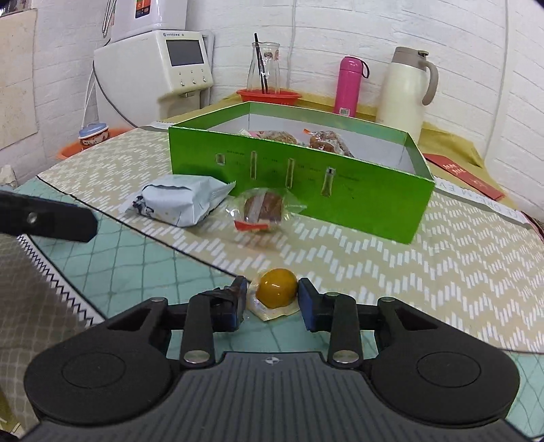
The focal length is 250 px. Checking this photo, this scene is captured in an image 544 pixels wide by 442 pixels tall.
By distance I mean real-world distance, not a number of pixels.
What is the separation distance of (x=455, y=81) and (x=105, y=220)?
840 millimetres

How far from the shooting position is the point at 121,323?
6.6 cm

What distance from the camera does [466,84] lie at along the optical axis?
484mm

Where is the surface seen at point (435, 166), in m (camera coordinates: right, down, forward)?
(0.336, -0.114, 0.442)

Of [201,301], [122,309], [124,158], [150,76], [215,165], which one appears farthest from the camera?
[150,76]

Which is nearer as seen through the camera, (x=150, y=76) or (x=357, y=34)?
(x=357, y=34)

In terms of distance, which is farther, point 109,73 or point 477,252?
point 109,73

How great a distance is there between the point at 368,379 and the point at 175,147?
0.911ft

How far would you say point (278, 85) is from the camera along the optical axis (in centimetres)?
63.3

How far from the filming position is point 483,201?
0.327m

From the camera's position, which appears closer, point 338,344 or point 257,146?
point 338,344

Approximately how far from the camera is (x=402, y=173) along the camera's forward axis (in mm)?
186

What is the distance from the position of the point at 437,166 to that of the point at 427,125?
0.770 ft

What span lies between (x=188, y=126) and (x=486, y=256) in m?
0.382

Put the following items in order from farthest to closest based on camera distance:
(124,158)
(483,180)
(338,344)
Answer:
(483,180) > (124,158) > (338,344)

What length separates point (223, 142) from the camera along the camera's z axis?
235 millimetres

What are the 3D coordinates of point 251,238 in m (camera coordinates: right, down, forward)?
(-0.018, 0.014, 0.214)

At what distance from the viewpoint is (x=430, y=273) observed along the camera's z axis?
0.616 feet

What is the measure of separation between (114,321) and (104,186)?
0.279m

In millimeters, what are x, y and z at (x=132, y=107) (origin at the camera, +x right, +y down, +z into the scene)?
(-478, -384, 700)

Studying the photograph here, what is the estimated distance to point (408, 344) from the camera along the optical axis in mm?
55

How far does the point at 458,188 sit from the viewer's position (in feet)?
1.141

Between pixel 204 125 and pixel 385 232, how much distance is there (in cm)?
25.5
